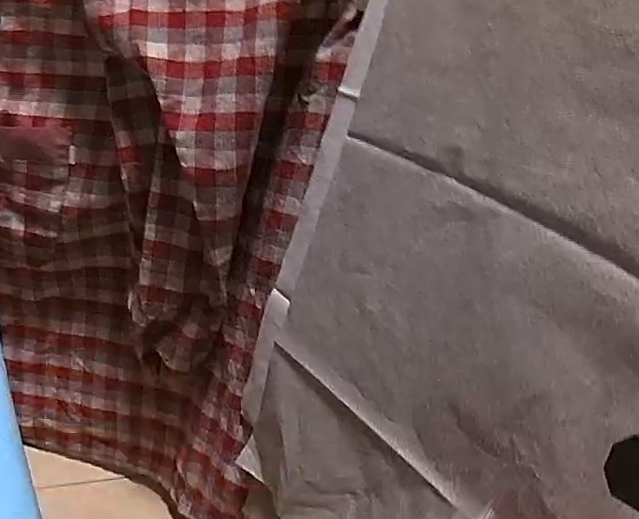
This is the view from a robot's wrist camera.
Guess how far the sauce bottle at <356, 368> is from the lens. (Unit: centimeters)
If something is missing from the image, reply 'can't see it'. can't see it
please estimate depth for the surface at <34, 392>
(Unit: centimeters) 70.8 centimetres.
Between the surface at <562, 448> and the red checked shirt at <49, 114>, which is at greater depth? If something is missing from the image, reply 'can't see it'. The red checked shirt at <49, 114>.
